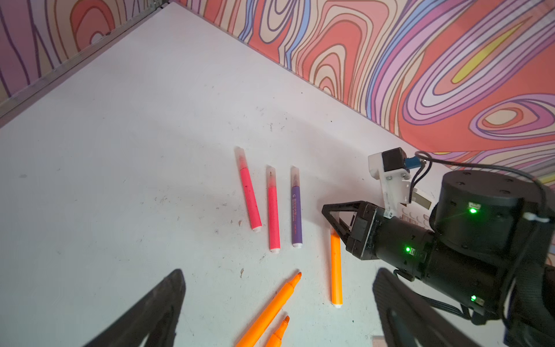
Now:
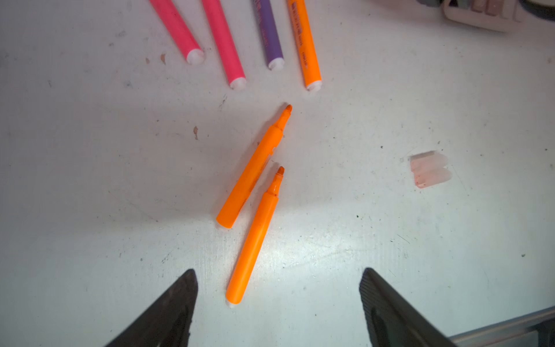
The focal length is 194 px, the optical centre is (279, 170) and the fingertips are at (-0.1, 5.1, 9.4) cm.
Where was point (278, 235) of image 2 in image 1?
out of view
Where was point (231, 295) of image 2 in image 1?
out of view
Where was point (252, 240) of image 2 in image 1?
out of view
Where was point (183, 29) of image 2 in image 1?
[257, 213]
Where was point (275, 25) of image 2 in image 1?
[301, 225]
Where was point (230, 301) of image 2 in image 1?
out of view
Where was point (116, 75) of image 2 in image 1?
[213, 224]
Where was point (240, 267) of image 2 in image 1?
out of view
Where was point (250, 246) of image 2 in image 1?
out of view
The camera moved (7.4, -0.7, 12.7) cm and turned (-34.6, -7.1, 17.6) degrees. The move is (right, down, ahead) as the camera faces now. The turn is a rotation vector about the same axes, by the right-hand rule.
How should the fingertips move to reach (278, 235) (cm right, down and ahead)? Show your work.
In image 1: out of view, so can't triangulate
Estimated depth ~ 18.8 cm
Right of the camera ~ -0.1 cm
Down from the camera ~ 5.9 cm
From the fingertips = (right, down, depth) - fingertips = (-0.1, 5.9, 18.8) - (-0.1, 5.1, 9.4) = (0.0, 0.8, 9.4) cm
Between the fingers? no
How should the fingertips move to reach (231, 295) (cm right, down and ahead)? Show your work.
In image 1: out of view, so can't triangulate
Estimated depth ~ 16.9 cm
Right of the camera ~ -4.1 cm
Down from the camera ~ 10.1 cm
From the fingertips = (right, down, depth) - fingertips = (-4.1, 10.1, 16.9) - (-0.1, 5.1, 9.4) = (-4.0, 5.0, 7.5) cm
Between the fingers? no
